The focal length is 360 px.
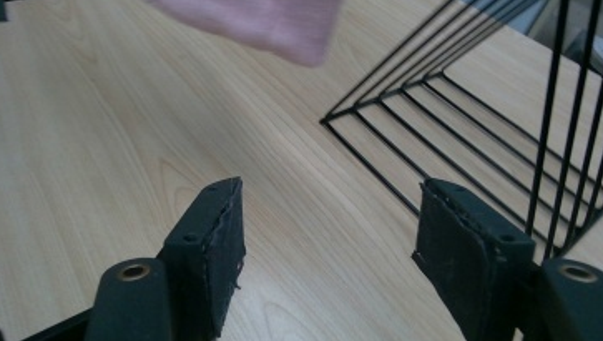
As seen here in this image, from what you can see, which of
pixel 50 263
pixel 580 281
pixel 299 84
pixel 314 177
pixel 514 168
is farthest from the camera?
pixel 299 84

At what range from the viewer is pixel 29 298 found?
18.9 centimetres

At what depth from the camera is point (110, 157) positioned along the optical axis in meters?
0.26

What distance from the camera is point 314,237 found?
9.24 inches

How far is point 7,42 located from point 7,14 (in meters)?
0.05

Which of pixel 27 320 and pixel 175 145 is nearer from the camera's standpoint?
pixel 27 320

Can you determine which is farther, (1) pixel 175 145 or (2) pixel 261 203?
(1) pixel 175 145

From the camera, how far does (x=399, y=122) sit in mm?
320

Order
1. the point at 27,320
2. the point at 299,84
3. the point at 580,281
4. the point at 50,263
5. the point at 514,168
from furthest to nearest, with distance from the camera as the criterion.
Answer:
the point at 299,84 → the point at 514,168 → the point at 50,263 → the point at 27,320 → the point at 580,281

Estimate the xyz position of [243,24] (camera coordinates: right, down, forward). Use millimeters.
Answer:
(-36, -90, 225)

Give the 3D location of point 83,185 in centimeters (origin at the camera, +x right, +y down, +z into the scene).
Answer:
(-14.5, 1.0, 23.9)

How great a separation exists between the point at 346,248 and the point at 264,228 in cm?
5.4

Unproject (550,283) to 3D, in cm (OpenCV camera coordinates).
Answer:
(4.2, 1.9, 6.0)

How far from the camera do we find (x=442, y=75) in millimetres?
377

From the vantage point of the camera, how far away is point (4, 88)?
0.29 m

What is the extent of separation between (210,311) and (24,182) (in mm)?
233

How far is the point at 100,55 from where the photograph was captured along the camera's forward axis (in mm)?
333

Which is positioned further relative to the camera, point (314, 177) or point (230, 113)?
point (230, 113)

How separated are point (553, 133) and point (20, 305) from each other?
16.78 inches

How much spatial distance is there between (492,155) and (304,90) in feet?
0.57

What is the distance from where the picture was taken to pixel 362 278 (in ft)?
0.72

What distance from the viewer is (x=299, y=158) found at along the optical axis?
0.914ft
